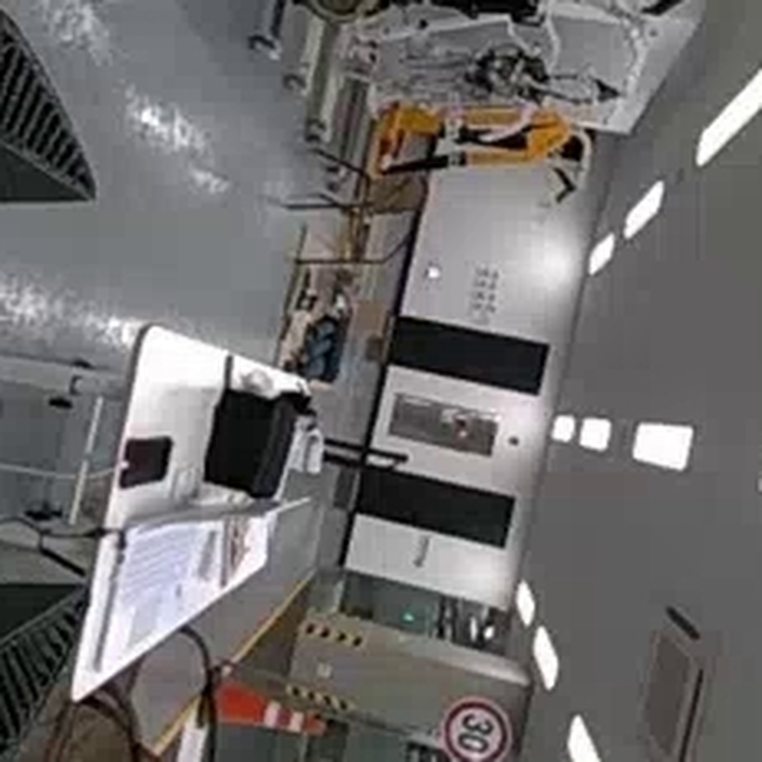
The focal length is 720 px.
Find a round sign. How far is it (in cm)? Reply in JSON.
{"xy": [479, 724], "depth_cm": 456.5}
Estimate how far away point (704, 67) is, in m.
6.289
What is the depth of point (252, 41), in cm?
302.9
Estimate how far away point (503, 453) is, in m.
9.884
